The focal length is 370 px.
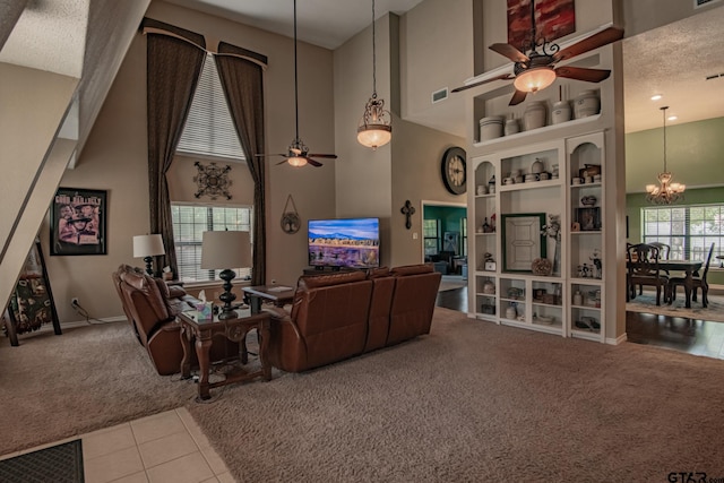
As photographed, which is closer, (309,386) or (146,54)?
(309,386)

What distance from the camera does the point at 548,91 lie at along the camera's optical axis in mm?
5000

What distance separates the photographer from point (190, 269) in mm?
6645

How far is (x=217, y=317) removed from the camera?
324 cm

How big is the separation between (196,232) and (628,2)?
708 centimetres

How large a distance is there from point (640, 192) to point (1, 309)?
11.9 meters

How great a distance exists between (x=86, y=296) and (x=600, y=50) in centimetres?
779

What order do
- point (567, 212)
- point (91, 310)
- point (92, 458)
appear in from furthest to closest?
point (91, 310) > point (567, 212) > point (92, 458)

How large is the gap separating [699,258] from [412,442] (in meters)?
9.97

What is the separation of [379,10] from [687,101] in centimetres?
590

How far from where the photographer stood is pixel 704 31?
13.5 feet

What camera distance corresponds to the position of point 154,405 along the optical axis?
291cm

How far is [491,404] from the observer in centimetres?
282

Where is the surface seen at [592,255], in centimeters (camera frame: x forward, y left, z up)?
(467, -293, -17)

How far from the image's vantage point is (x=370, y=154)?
7332 mm

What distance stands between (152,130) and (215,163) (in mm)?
1118

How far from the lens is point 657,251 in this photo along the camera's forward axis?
6512mm

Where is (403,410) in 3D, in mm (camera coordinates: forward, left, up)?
(2760, -311, -1269)

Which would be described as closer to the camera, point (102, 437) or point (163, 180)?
point (102, 437)

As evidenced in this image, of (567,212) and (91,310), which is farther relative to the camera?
(91,310)

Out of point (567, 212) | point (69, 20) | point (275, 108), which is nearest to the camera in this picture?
point (69, 20)

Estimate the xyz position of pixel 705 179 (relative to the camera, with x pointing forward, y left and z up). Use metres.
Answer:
(8.09, -7.58, 1.37)

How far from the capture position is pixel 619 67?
438 cm
